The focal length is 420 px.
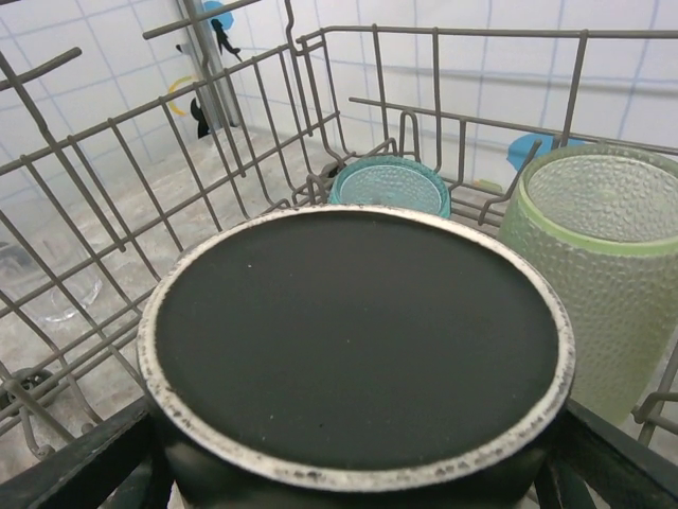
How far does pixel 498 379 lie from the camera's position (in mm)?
66

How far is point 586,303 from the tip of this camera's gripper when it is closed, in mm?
81

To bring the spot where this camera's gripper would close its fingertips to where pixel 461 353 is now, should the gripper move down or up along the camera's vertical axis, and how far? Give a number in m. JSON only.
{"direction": "up", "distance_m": 0.018}

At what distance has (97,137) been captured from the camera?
0.631 metres

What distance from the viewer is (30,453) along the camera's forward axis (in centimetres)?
27.6

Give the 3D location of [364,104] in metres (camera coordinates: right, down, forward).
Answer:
(0.028, -0.194, 0.534)

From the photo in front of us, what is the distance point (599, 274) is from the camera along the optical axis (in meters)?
0.120

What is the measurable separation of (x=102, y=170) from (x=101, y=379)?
0.446 metres

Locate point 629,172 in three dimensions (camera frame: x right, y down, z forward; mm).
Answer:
(98, -28, 140)

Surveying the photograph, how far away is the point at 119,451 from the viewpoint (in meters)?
0.068

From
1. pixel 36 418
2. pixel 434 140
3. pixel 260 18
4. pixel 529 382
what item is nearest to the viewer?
pixel 529 382

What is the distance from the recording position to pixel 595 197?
13.6 cm

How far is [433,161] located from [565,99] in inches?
6.35

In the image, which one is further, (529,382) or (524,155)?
(524,155)

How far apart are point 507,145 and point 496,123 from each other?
4.0cm

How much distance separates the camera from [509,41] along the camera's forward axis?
0.373 metres

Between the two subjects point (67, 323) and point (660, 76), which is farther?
point (67, 323)

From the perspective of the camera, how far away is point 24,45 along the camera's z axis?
20.99 inches

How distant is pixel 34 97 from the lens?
1.826 ft

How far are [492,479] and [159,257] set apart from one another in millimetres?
439

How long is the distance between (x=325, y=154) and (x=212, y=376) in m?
0.525

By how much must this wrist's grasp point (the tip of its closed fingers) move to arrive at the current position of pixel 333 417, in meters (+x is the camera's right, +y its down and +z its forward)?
(-0.003, -0.011, -0.035)

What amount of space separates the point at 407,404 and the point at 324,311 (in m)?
0.025

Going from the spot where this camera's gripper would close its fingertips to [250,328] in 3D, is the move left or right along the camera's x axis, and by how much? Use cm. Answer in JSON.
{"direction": "left", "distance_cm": 1.9}

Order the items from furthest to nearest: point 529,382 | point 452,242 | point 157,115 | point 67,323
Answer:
point 157,115 → point 67,323 → point 452,242 → point 529,382

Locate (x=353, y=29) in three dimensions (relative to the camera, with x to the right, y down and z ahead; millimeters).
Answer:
(9, -204, 372)
